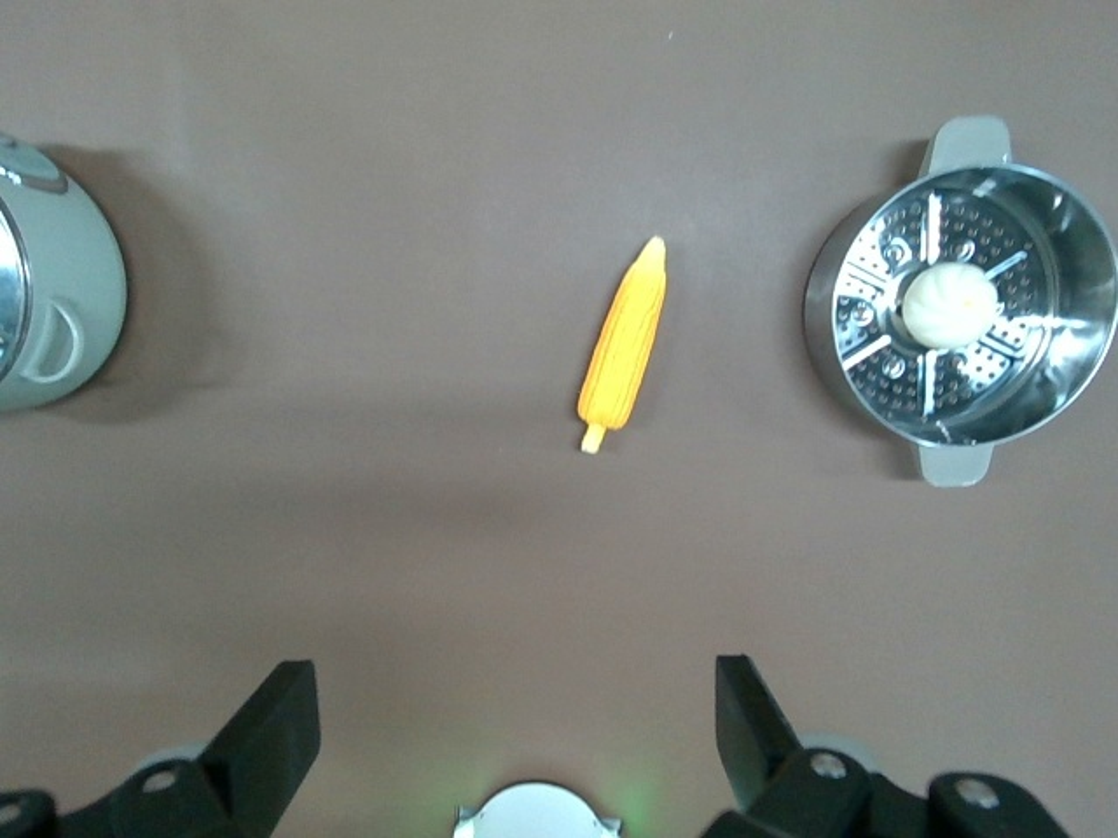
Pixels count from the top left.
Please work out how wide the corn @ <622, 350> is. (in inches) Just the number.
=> 1.8
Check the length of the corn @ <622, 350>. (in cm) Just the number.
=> 21.0
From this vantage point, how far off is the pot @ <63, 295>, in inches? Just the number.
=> 22.1
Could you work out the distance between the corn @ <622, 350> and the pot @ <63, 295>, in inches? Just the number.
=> 18.8
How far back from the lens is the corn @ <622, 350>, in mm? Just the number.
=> 615
